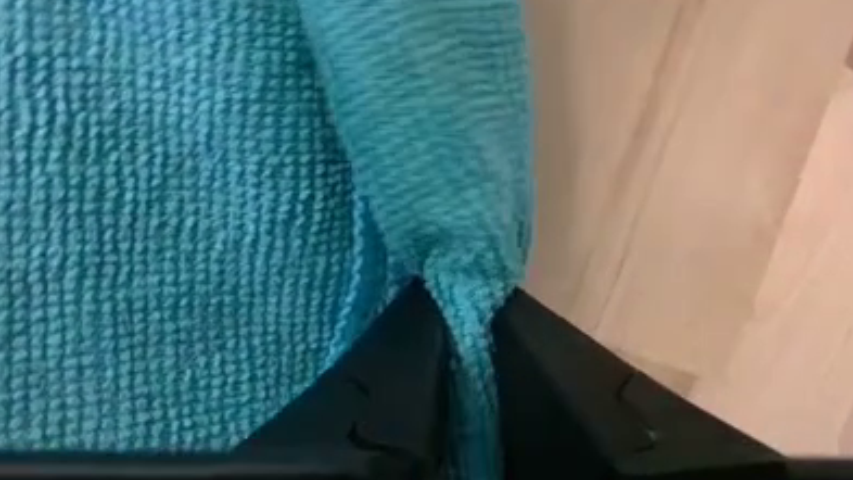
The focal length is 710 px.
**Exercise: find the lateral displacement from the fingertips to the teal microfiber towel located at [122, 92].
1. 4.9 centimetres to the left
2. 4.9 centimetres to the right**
1

